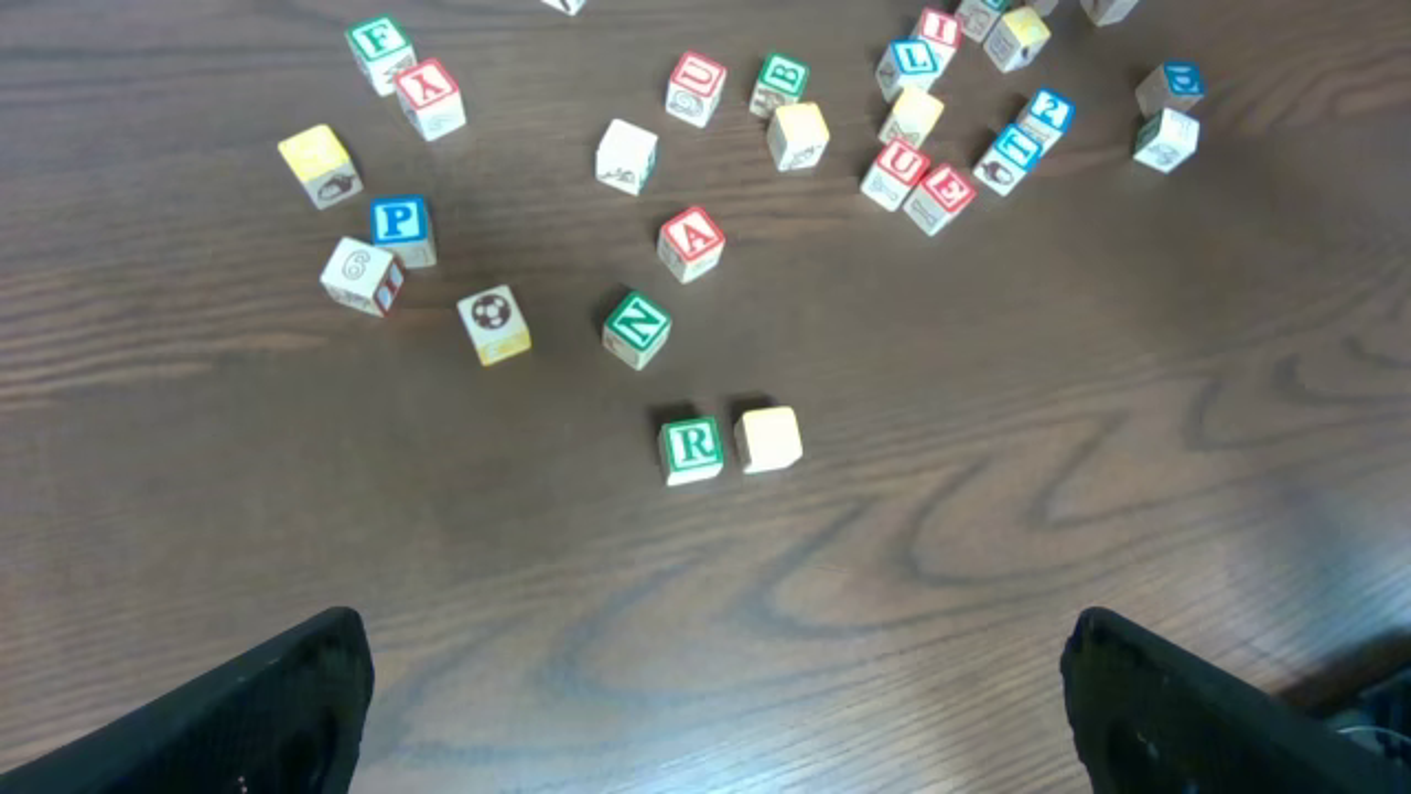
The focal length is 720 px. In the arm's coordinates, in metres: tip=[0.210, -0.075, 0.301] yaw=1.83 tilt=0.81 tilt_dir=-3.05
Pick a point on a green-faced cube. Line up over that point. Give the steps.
Green-faced cube: pixel (640, 323)
Going straight down, the gripper lands at: (608, 650)
Gap right in the image ≈ 0.008 m
Gap up in the image ≈ 0.179 m
Image right, in the arm's axes = (cos(yaw), sin(yaw)) = (cos(1.83), sin(1.83)) = (-0.256, 0.967)
Image up, in the arm's axes = (-sin(yaw), cos(yaw)) = (-0.967, -0.256)
Move = gap right × image right + gap up × image up = 0.008 × (-0.256, 0.967) + 0.179 × (-0.967, -0.256) = (-0.175, -0.038) m
New position = tip + move = (0.210, -0.075) + (-0.175, -0.038) = (0.035, -0.113) m
Distance to move = √((-0.175)² + (-0.038)²) = 0.179 m
Already lined up (within 0.02 m)? 0.179 ≥ 0.02, so no
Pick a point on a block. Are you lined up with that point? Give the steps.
Block: pixel (316, 155)
Going straight down, the gripper lands at: (608, 650)
Gap right in the image ≈ -0.184 m
Gap up in the image ≈ 0.269 m
Image right, in the arm's axes = (cos(yaw), sin(yaw)) = (cos(1.83), sin(1.83)) = (-0.256, 0.967)
Image up, in the arm's axes = (-sin(yaw), cos(yaw)) = (-0.967, -0.256)
Move = gap right × image right + gap up × image up = -0.184 × (-0.256, 0.967) + 0.269 × (-0.967, -0.256) = (-0.213, -0.247) m
New position = tip + move = (0.210, -0.075) + (-0.213, -0.247) = (-0.003, -0.322) m
Distance to move = √((-0.213)² + (-0.247)²) = 0.326 m
Lined up (within 0.02 m)? 0.326 ≥ 0.02, so no
